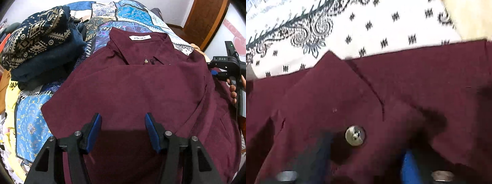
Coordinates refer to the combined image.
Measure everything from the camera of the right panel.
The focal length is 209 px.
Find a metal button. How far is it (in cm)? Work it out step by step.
Location: (355, 135)
Edges: (355, 125), (355, 146)
Size in pixels = 146 - 125 = 21 px
Physical size ≈ 1.2 cm
Depth = focal length × physical size / size in pixels = 209 × 1.2 / 21 = 11.9 cm
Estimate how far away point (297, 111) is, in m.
0.14
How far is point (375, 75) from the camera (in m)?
0.13
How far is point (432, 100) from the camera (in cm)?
10.8
